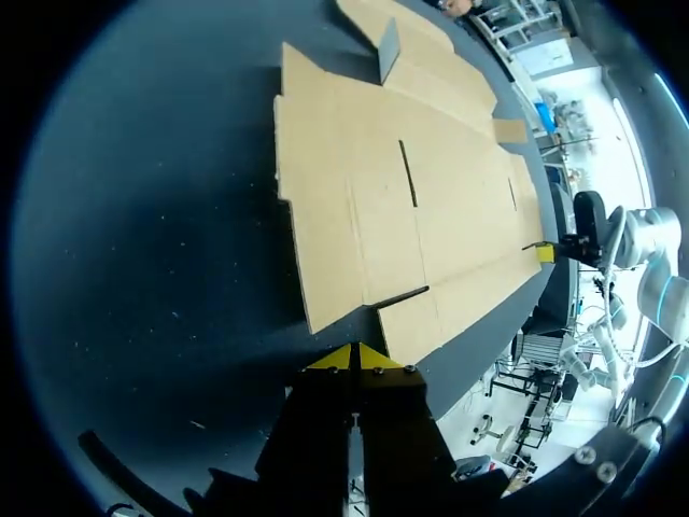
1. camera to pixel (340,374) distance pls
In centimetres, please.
7.7 centimetres
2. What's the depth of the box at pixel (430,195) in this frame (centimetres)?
13.4 centimetres
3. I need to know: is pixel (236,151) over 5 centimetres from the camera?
Yes
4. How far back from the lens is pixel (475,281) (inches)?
6.3 inches
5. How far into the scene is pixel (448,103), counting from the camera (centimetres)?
16.1 centimetres
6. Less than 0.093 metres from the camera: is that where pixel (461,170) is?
No
